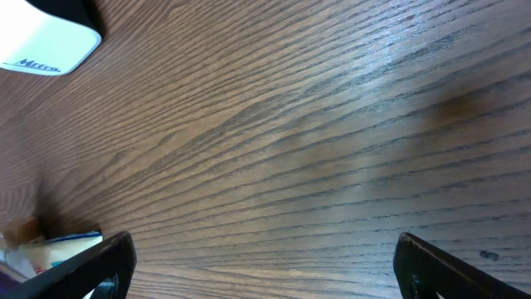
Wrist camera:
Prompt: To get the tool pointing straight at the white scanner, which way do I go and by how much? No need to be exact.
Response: left: 0.17 m; up: 0.06 m

